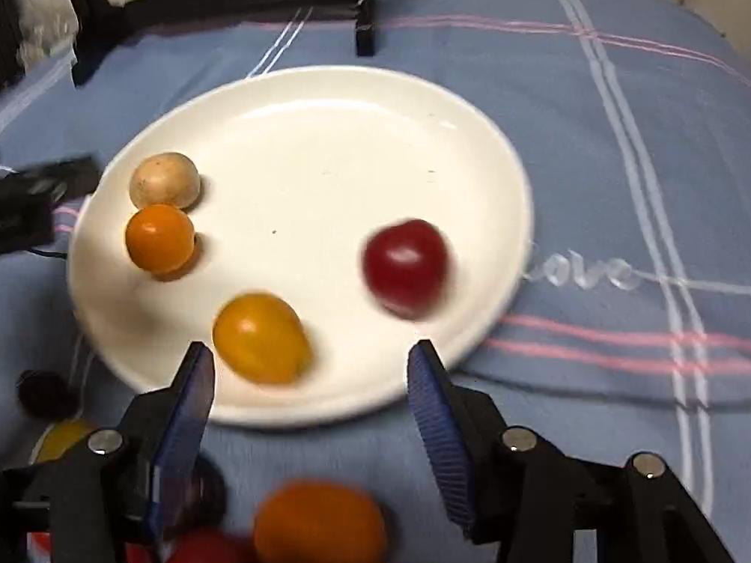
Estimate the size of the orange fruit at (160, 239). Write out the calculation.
Real size ≈ 3.7 cm
Edges: (160, 204), (160, 274)
Size in the image = 274 − 204 = 70 px
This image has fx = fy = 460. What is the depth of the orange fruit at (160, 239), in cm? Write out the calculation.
Depth = focal length × real size / size in the image = 460 × 3.7 / 70 = 24.3 cm
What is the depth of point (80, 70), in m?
0.471
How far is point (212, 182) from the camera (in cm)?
29.8
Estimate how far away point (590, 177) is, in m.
0.248
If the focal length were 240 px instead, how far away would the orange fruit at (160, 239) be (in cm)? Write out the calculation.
Depth = focal length × real size / size in the image = 240 × 3.7 / 70 = 12.7 cm
